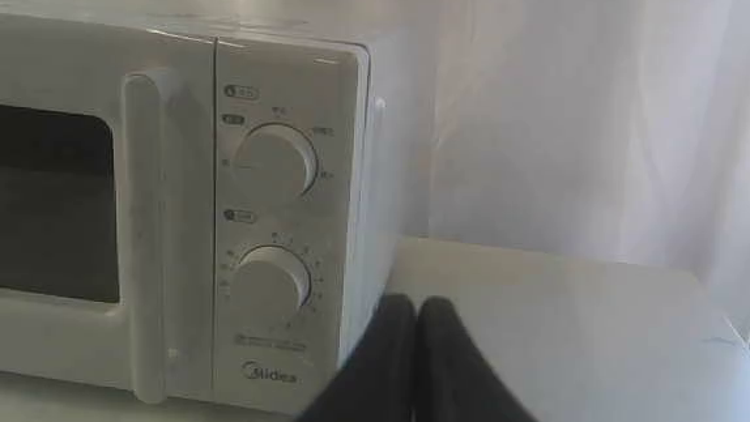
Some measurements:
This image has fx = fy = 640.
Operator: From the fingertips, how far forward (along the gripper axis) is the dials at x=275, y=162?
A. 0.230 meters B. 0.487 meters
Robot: A
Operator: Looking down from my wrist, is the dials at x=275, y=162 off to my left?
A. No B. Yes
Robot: B
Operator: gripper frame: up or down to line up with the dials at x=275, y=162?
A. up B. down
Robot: B
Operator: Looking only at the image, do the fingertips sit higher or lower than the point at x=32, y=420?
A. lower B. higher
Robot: B
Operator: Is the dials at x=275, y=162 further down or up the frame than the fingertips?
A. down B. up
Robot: B
